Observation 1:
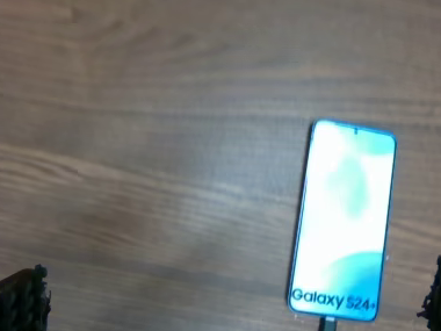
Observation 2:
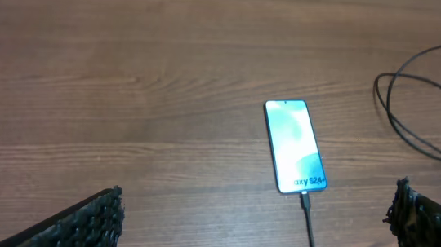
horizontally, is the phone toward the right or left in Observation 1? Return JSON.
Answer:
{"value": "right"}
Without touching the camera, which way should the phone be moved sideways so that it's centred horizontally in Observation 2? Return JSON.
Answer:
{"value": "left"}
